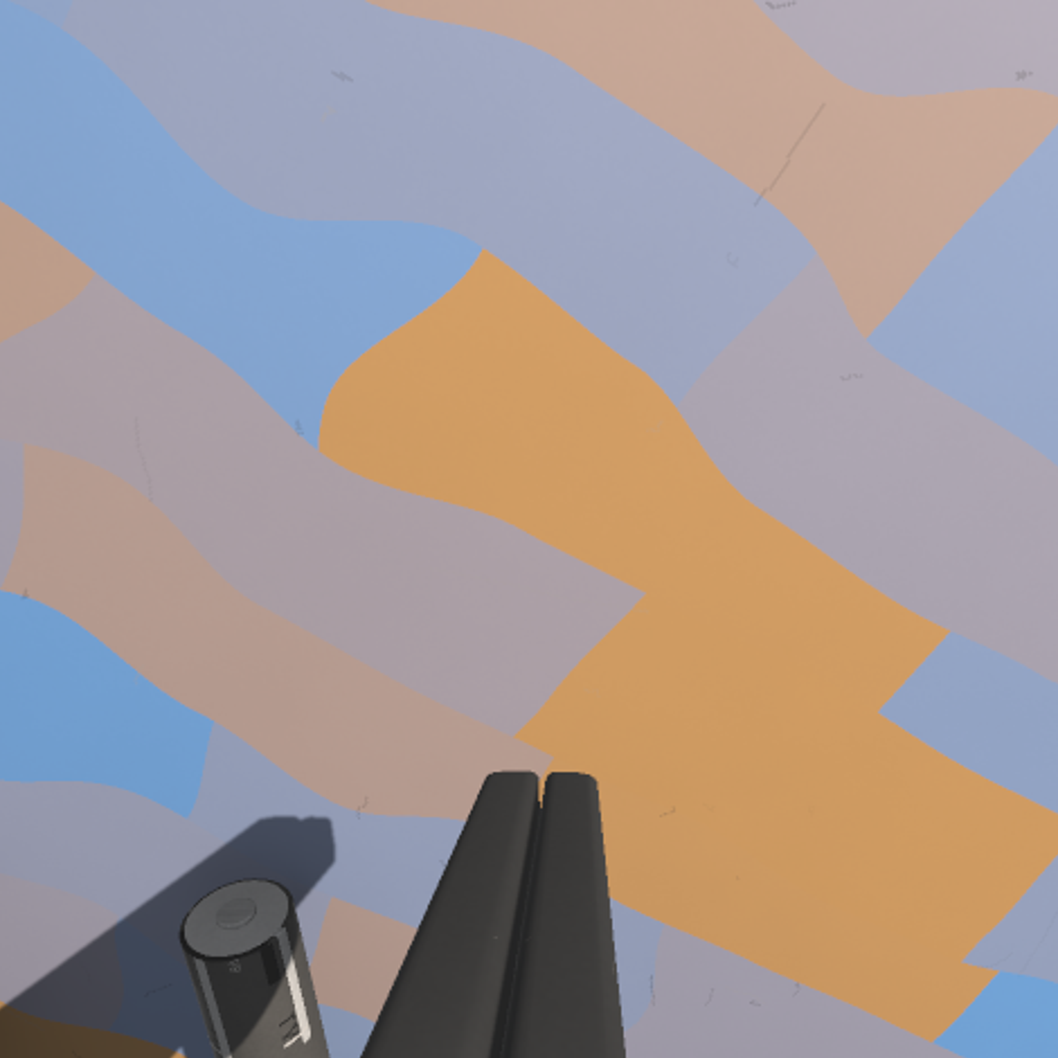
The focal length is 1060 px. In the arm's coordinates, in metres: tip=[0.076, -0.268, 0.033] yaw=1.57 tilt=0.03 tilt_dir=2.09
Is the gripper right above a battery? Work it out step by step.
Battery: pixel (255, 984)
Going straight down, the gripper lands at: (564, 586)
Gap right in the picture ≈ -0.050 m
Gap up in the picture ≈ -0.065 m
Picture right, in the arm's axes = (cos(yaw), sin(yaw)) = (cos(1.57), sin(1.57)) = (0.001, 1.000)
Picture up, in the arm's axes = (-sin(yaw), cos(yaw)) = (-1.000, 0.001)
Move = gap right × picture right + gap up × picture up = -0.050 × (0.001, 1.000) + (-0.065) × (-1.000, 0.001) = (0.065, -0.050) m
Goal = tip + move = (0.076, -0.268) + (0.065, -0.050) = (0.141, -0.318) m
Distance to move = √(0.065² + (-0.050)²) = 0.082 m
Lined up (within 0.02 m)? 0.082 ≥ 0.02, so no
